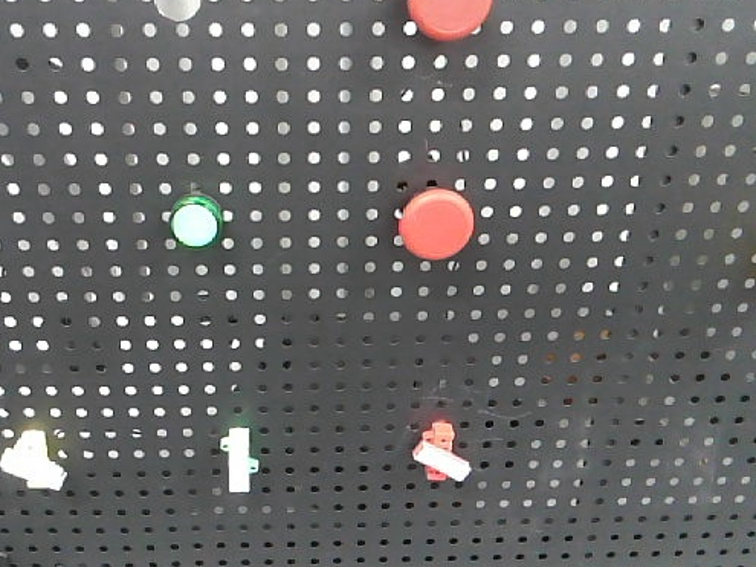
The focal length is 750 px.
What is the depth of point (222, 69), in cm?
37.3
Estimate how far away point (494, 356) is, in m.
0.45
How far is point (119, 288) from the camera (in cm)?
42.0
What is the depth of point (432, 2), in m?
0.34
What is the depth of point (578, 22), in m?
0.37
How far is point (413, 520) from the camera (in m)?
0.51
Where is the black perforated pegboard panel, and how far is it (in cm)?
(162, 286), 42.2 cm
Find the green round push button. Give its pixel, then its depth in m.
(196, 220), 0.394 m
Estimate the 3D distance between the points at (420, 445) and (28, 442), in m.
0.24
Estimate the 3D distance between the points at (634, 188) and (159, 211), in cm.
25.9
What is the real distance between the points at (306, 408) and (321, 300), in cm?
7.4
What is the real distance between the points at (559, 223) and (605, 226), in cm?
2.7
